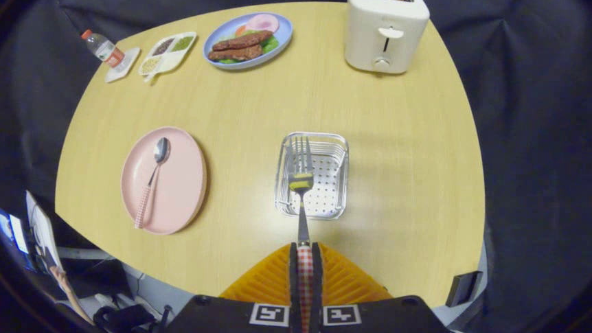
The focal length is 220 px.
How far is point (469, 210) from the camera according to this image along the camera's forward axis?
0.953 feet

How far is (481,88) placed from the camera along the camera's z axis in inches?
23.58

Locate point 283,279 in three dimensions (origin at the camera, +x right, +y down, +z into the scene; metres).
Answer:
(-0.008, 0.066, 0.100)

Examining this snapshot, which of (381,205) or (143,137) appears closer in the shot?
(381,205)

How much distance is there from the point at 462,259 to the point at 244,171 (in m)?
0.42

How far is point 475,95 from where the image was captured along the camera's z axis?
2.134ft

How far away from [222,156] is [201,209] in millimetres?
111

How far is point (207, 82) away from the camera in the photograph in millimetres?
409

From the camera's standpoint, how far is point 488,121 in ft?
2.01

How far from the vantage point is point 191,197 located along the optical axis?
34.5 cm

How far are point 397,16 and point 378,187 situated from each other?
0.981 feet

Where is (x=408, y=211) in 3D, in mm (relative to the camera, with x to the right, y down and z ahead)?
(174, 85, 308)

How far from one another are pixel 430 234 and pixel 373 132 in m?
0.22

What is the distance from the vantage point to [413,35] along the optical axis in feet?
0.80

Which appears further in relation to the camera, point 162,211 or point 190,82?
point 190,82

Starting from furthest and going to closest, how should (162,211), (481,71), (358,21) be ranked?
(481,71)
(162,211)
(358,21)

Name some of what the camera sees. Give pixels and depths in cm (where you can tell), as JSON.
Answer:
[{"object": "wire cutlery holder", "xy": [336, 149]}, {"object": "small divided tray", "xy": [167, 53], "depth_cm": 43.5}, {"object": "fork", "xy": [303, 188]}, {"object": "pink plate", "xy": [183, 174], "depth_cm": 35.8}, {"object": "bottle", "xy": [102, 47]}, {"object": "table", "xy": [404, 188], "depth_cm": 31.8}]

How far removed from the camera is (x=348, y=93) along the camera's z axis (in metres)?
0.37
